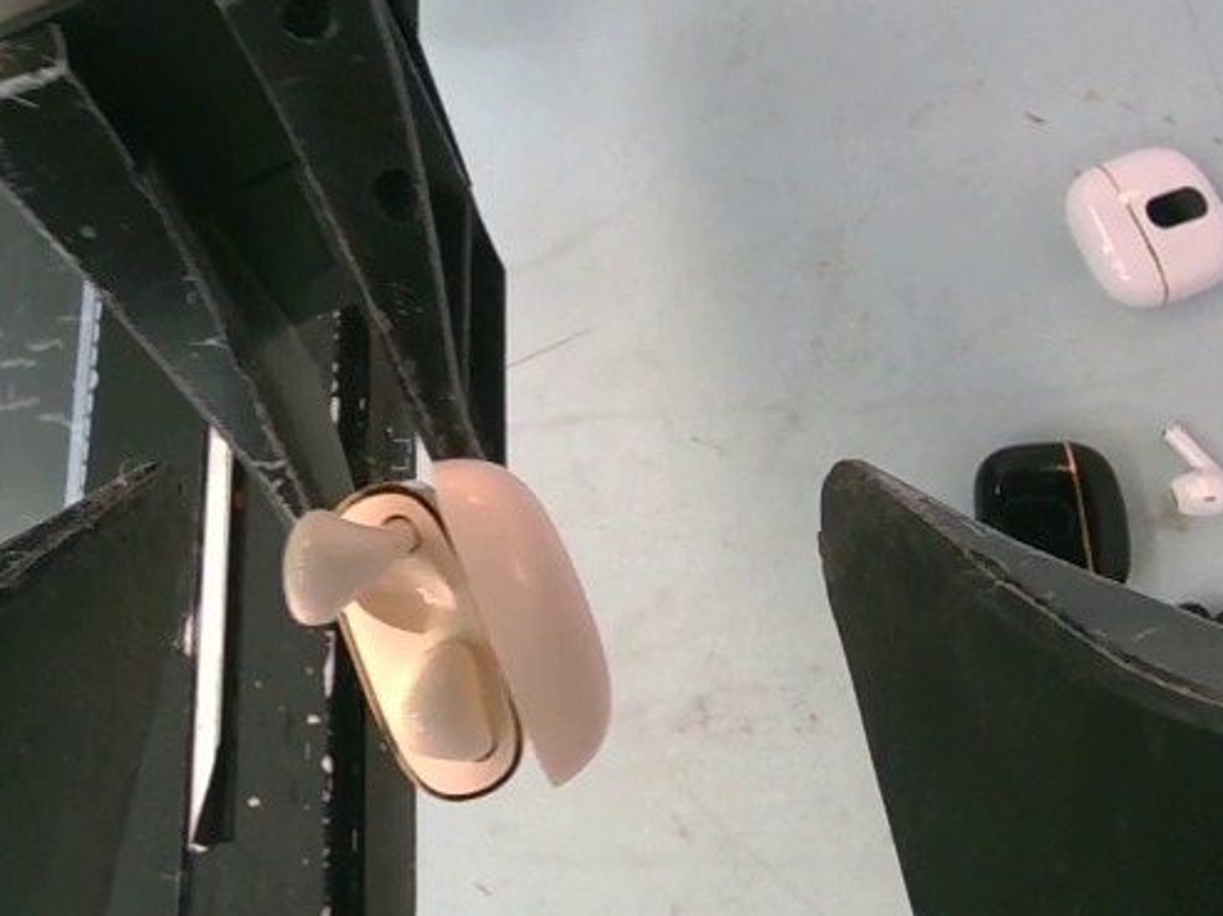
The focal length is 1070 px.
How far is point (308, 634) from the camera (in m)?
0.422
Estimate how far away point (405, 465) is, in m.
0.446
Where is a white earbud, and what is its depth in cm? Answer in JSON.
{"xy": [1201, 490], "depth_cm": 34.2}
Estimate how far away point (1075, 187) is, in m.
0.373
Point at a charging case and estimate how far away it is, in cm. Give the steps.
Pixel: (1149, 222)
Edges: (1117, 160), (1185, 296)
Apparent size = sqrt((1185 - 1117)^2 + (296 - 160)^2) = 152 px
Physical size: about 5.1 cm
Distance = focal length * physical size / apparent size = 1070 * 5.1 / 152 = 35.9 cm
